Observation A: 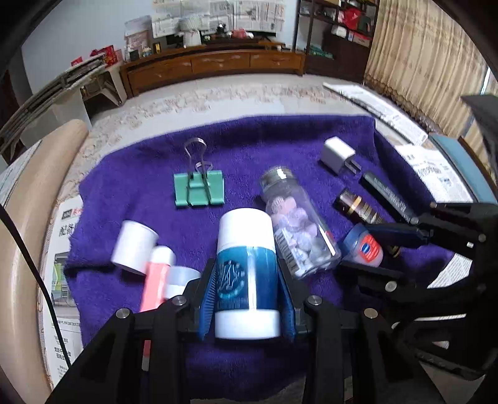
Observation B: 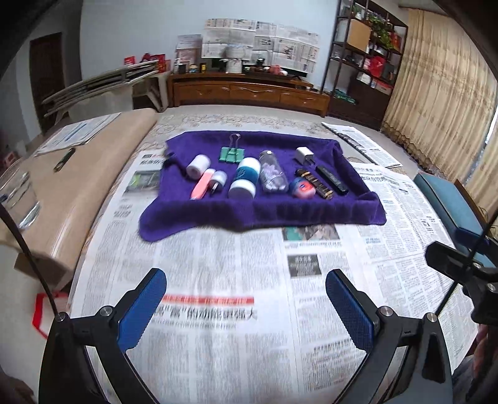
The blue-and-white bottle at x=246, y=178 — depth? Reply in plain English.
Along the camera's viewing axis, the blue-and-white bottle at x=246, y=178 is 26.5 centimeters out.
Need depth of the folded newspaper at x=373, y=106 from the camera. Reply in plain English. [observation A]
The range from the camera to the folded newspaper at x=373, y=106 is 33.6 centimeters.
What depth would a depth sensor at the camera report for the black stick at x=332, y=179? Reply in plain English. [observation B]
By my estimate, the black stick at x=332, y=179 is 32.5 centimeters from the camera.
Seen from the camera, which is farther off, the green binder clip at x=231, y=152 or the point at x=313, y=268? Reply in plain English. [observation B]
Of the green binder clip at x=231, y=152 and the point at x=313, y=268, the one with the larger depth is the green binder clip at x=231, y=152.
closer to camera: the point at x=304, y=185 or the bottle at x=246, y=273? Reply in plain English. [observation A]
For the point at x=304, y=185 versus the bottle at x=246, y=273, closer to the camera is the bottle at x=246, y=273.
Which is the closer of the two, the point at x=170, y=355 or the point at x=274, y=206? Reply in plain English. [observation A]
Between the point at x=170, y=355 and the point at x=274, y=206, the one that comes first in depth is the point at x=170, y=355.
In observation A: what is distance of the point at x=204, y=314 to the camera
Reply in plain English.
The range from the camera to the point at x=204, y=314 is 7.5 centimeters.
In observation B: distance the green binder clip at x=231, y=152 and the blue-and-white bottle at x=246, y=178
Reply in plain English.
The Euclidean distance from the green binder clip at x=231, y=152 to the blue-and-white bottle at x=246, y=178 measures 9.9 centimeters.
